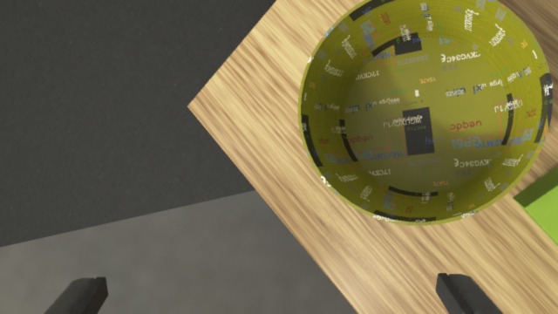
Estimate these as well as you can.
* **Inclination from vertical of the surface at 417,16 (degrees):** 7
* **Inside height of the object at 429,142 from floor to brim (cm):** 9.8
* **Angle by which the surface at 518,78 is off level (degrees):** 82
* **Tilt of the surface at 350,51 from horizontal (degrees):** 83
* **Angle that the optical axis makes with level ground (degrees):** 67
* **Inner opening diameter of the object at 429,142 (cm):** 16.1
